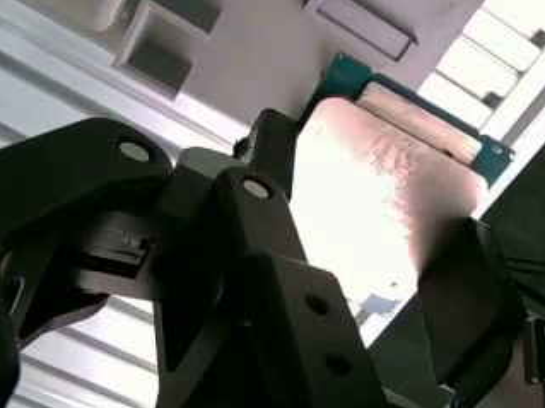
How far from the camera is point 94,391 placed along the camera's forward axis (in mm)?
489

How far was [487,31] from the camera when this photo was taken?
1.133 ft

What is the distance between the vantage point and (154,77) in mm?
326

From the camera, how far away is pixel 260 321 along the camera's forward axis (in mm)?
85

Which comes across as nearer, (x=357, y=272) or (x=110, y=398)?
(x=357, y=272)

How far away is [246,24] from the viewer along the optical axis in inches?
13.64

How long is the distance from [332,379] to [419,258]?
83mm

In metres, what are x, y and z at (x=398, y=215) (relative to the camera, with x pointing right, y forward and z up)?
(0.028, 0.149, -0.003)

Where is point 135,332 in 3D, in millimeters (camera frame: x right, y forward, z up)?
(-92, 461, -87)

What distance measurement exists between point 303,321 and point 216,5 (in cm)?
28.5

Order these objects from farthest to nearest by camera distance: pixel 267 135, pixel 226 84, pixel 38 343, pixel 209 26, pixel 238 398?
pixel 38 343 > pixel 226 84 > pixel 209 26 > pixel 267 135 > pixel 238 398

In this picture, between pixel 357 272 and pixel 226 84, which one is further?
pixel 226 84

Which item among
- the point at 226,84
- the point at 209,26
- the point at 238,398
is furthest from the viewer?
the point at 226,84

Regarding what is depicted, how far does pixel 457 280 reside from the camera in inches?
5.66

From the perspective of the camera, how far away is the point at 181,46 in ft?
1.161

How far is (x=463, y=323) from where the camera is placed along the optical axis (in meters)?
0.134

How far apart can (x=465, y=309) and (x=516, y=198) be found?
4.127ft

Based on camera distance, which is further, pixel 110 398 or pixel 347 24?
pixel 110 398

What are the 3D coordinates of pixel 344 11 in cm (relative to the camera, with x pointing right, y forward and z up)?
(3.5, 33.0, 9.3)

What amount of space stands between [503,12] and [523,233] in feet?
3.607

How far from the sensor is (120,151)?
0.110 m

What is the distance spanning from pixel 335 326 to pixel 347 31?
0.882 ft

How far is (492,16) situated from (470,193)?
0.227 meters
